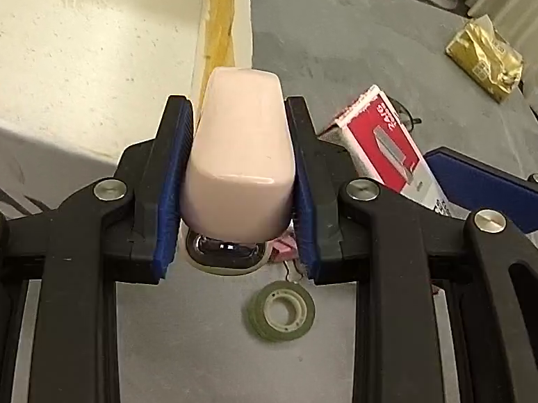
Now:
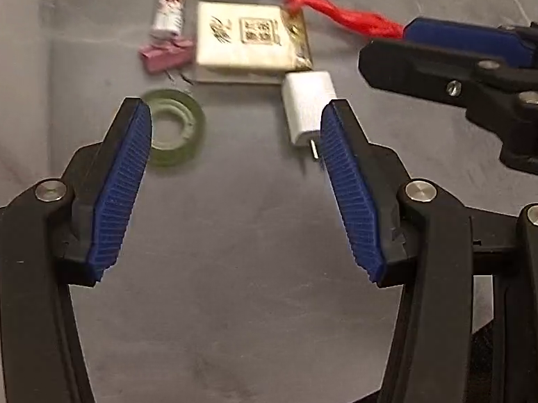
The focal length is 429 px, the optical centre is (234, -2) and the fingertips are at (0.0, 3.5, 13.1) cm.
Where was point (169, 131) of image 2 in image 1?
[281, 313]
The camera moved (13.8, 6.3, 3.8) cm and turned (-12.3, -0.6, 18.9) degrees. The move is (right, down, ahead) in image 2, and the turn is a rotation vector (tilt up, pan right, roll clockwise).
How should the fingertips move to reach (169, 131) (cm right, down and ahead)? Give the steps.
In image 1: (281, 313)
Lens distortion: too large to triangulate
Depth by eye ≈ 24.8 cm
Right of the camera ≈ -3.9 cm
Down from the camera ≈ 8.0 cm
From the fingertips = (right, down, depth) − fingertips = (-3.9, 8.0, 24.8) − (0.0, 3.5, 13.1) = (-3.9, 4.5, 11.7) cm
If I closed now, would that point be between the fingertips? no
